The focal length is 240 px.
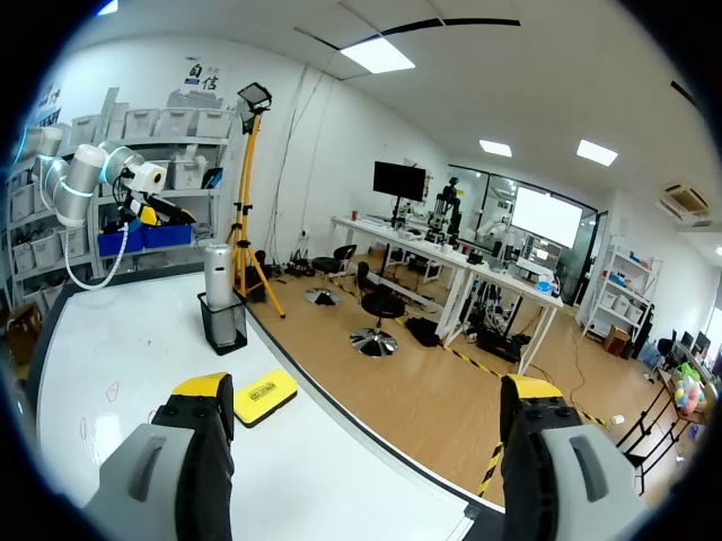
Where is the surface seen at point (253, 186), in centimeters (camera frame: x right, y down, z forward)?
(-126.2, -99.3, 229.0)

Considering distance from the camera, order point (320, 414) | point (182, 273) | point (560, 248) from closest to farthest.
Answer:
point (320, 414) → point (182, 273) → point (560, 248)

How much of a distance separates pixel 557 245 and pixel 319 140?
2.905 m

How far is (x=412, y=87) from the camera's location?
2.413 m

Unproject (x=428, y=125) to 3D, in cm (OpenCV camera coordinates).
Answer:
(115.1, -284.3, 374.2)

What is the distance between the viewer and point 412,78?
217.5cm

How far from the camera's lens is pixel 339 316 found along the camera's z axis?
208.6 centimetres

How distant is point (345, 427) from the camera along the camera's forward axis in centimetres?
29.4

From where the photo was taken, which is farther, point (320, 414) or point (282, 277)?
point (282, 277)

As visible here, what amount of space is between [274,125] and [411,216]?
2.277 metres

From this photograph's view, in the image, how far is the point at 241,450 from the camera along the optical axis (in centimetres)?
21.2

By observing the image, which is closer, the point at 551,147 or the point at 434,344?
the point at 434,344

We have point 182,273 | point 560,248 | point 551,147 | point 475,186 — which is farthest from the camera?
point 475,186

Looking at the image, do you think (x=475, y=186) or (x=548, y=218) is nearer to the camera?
(x=548, y=218)

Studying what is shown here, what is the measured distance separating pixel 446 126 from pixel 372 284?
3264mm

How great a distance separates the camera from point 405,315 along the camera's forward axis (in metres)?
2.371

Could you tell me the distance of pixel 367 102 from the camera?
2.937 meters

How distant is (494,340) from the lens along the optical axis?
2.029 m

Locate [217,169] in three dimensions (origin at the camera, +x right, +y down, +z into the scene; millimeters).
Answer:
(-1218, -865, 1511)

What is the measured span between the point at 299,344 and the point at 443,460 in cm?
121.4

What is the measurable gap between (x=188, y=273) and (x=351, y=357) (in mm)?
1230

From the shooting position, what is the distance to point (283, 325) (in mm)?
1776

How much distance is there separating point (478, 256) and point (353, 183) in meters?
2.285
